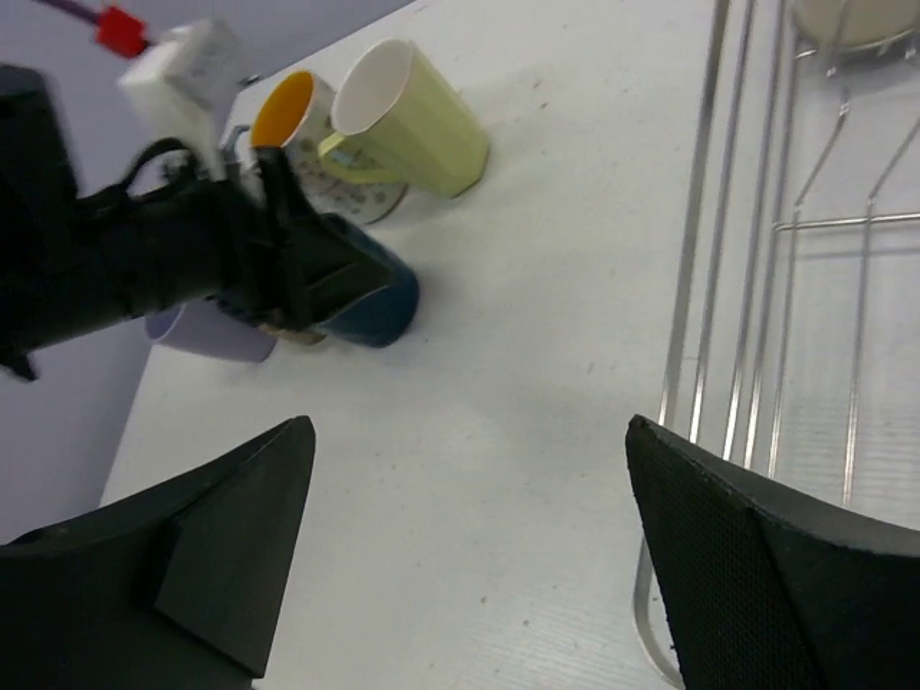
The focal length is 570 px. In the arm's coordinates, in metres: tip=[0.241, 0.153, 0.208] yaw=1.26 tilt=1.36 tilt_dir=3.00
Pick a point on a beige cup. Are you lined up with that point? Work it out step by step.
Beige cup: pixel (873, 22)
Going straight down, the gripper lands at: (698, 514)
Error right in the image ≈ 0.134 m
Error up in the image ≈ 0.220 m
Image right, in the arm's axes = (cos(yaw), sin(yaw)) = (cos(1.26), sin(1.26)) = (0.306, 0.952)
Image up, in the arm's axes = (-sin(yaw), cos(yaw)) = (-0.952, 0.306)
Move = error right · image right + error up · image up = 0.134 · (0.306, 0.952) + 0.220 · (-0.952, 0.306) = (-0.168, 0.195) m
New position = tip + move = (0.241, 0.153) + (-0.168, 0.195) = (0.073, 0.348) m
Distance to move = √((-0.168)² + 0.195²) = 0.257 m
Lined up (within 0.02 m)? 0.257 ≥ 0.02, so no
